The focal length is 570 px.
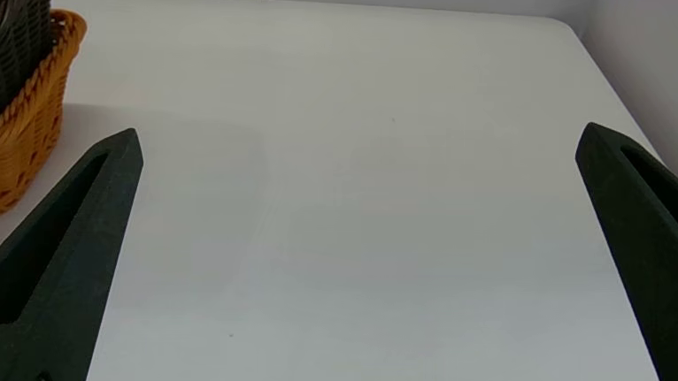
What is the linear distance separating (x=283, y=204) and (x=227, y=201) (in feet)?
0.131

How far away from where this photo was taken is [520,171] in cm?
45.6

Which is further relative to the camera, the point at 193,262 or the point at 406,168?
the point at 406,168

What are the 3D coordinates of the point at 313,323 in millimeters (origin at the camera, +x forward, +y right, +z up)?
(332, -15, -77)

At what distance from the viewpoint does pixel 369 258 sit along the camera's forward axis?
1.226 feet

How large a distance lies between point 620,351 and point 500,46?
0.386 meters

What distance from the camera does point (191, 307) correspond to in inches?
13.12

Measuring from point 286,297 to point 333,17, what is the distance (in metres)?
0.413

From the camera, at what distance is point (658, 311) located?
9.8cm

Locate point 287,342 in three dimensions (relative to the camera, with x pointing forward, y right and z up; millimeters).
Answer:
(321, -30, -85)

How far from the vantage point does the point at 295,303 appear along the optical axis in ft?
1.121

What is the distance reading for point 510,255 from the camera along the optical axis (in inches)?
15.19

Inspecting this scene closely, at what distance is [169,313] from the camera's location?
32.9 cm

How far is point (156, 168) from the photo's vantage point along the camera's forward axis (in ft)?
1.406

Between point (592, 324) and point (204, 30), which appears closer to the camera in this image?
point (592, 324)

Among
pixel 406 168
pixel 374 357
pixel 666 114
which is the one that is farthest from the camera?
pixel 666 114

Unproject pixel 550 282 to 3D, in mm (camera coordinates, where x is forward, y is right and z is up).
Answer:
(369, 132, -58)

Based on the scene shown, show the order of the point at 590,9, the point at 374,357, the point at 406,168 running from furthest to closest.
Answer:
the point at 590,9 → the point at 406,168 → the point at 374,357

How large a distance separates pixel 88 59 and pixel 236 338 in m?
0.365

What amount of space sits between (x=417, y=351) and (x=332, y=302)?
57mm

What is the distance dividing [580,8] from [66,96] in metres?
0.591

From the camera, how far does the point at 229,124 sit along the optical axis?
0.478 m

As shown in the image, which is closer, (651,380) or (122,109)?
(651,380)
